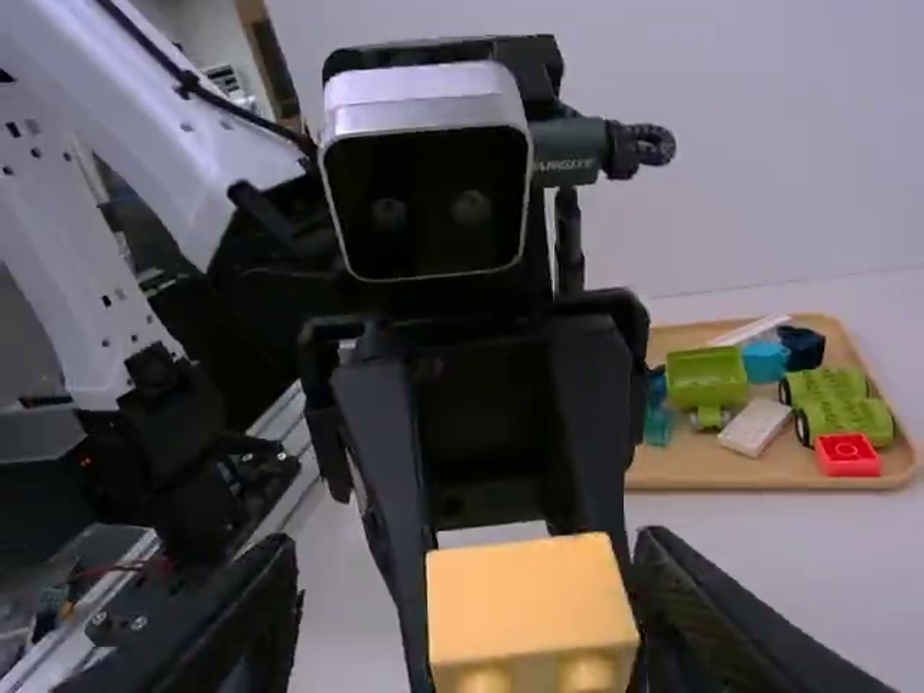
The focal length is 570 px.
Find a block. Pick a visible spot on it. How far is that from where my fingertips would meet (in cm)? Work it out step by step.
Where the fingertips would meet: at (467, 560), depth ≈ 9.5 cm
Block: at (533, 614), depth ≈ 8.6 cm
Ahead = object depth - fingertip depth = 8.6 - 9.5 = -0.9 cm
Right of the fingertips ≈ 1.0 cm
Down from the fingertips ≈ 0.5 cm
Distance = √(ahead² + right² + down²) = √((-0.9)² + 1.0² + 0.5²) = 1.4 cm
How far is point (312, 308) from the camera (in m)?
0.240
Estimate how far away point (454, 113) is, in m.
0.106
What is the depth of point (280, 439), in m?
0.658
